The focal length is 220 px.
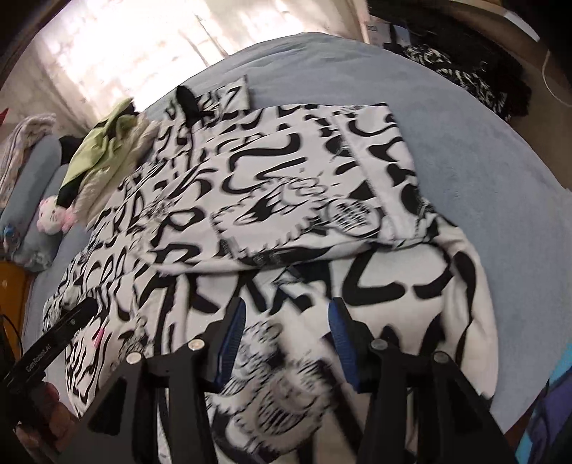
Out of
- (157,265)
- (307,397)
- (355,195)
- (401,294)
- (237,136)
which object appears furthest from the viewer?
(237,136)

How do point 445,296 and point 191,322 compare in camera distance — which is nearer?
point 445,296

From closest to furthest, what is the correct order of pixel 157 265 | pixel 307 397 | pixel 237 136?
pixel 307 397 < pixel 157 265 < pixel 237 136

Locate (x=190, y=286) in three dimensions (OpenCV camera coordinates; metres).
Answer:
(-0.097, 0.040, 0.203)

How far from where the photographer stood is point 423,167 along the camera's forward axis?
0.615ft

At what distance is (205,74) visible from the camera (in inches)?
29.61

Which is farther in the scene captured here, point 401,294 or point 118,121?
point 118,121

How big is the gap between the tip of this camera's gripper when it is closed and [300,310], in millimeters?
23

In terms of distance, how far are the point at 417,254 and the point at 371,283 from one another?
1.64 inches

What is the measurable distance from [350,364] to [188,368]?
59 millimetres

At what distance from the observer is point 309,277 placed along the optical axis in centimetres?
17.2

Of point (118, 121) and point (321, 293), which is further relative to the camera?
point (118, 121)

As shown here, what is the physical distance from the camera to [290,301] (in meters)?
0.159

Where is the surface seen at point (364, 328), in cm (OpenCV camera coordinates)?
(3.4, 3.6, 8.6)

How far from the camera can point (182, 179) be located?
31.8cm

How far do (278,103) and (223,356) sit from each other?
42.4 cm

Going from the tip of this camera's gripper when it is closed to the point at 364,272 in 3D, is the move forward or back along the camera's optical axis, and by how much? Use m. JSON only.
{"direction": "forward", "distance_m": 0.023}

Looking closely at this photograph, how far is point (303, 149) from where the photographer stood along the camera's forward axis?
10.07 inches

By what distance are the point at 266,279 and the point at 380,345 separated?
0.127 m

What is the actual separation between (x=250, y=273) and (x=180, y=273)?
80 mm

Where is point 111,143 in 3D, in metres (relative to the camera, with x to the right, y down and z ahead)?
(-0.389, -0.227, 0.328)

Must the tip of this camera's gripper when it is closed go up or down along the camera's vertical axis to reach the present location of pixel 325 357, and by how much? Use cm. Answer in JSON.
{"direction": "down", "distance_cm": 2.9}

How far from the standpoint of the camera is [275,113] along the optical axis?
1.095ft

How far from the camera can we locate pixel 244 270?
20.5 cm

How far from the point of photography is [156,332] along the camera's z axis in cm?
17.2

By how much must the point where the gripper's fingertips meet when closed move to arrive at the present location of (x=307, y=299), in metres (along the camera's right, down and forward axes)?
(0.014, 0.002, 0.024)

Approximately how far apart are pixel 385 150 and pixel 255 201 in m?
0.152
